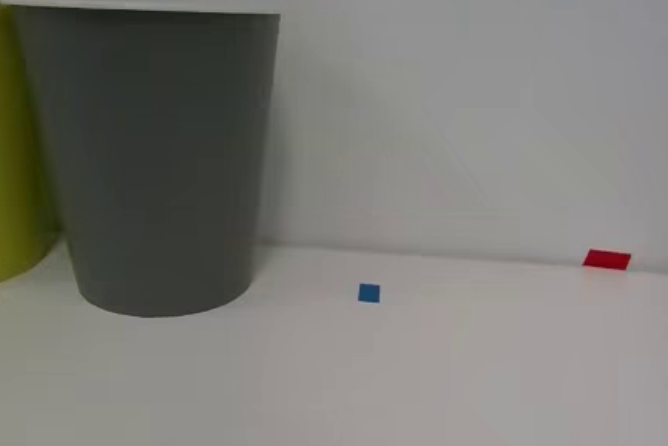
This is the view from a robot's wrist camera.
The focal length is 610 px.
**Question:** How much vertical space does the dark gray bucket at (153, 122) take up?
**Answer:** The dark gray bucket at (153, 122) rises 221 mm from the work surface.

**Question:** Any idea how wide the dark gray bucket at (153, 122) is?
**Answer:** To fit around the dark gray bucket at (153, 122), the fingers should spread 162 mm.

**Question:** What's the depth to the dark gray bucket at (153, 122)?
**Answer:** The dark gray bucket at (153, 122) sits 412 mm from the camera.

